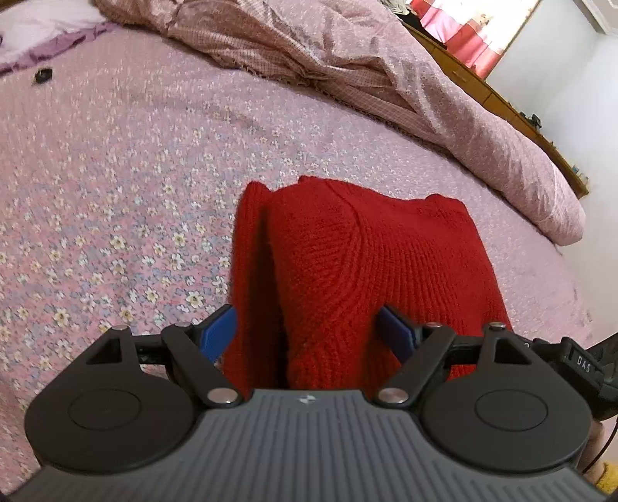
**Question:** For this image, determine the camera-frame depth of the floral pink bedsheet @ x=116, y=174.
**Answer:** Depth: 20.2cm.

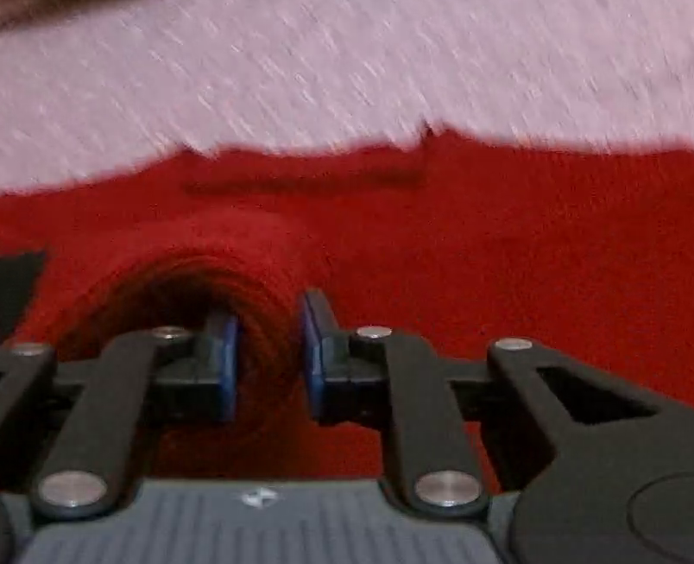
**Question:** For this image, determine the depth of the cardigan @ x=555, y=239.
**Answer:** Depth: 24.7cm.

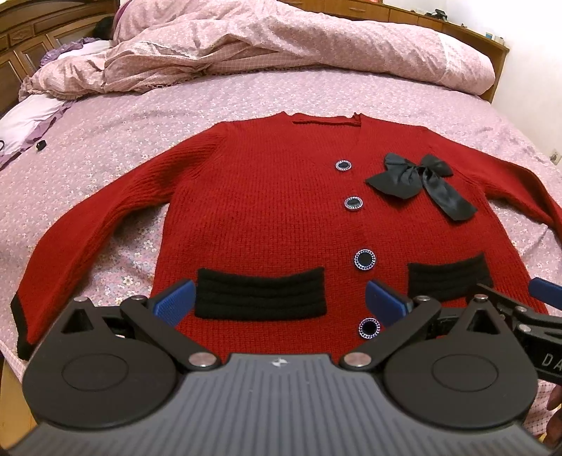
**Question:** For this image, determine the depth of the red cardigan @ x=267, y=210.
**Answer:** Depth: 27.9cm.

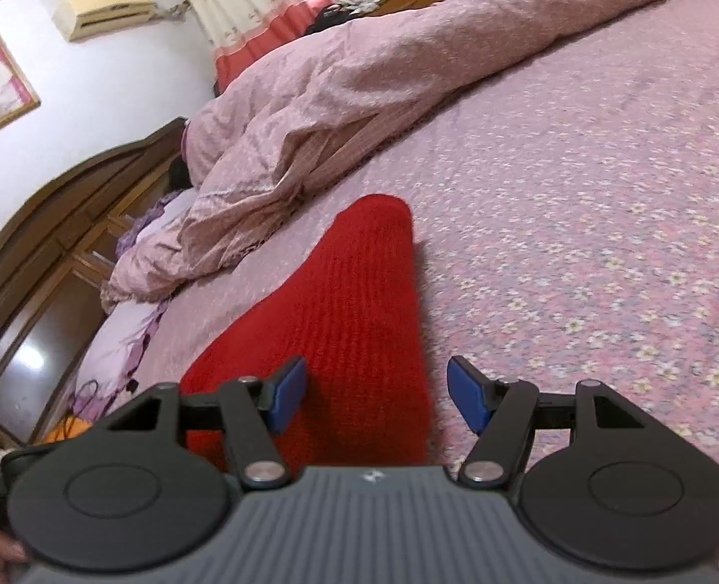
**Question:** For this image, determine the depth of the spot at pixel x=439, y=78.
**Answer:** Depth: 52.8cm.

